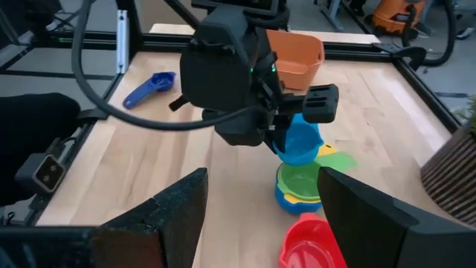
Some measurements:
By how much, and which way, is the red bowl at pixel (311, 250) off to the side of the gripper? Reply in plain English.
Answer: I'd say 8.1 centimetres to the right.
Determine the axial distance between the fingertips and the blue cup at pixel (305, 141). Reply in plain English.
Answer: Estimated 20.1 centimetres.
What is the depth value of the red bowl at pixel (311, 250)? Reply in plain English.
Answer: Depth: 31.2 centimetres.
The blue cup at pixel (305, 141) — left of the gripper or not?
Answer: No.
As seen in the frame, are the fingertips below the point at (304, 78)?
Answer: Yes.
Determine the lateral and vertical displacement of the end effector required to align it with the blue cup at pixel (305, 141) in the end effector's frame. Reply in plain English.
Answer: Go 7.4 centimetres to the right and 6.6 centimetres down.
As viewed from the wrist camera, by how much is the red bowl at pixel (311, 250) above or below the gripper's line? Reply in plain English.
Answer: Jog 19.5 centimetres down.
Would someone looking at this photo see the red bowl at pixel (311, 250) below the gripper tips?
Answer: Yes.
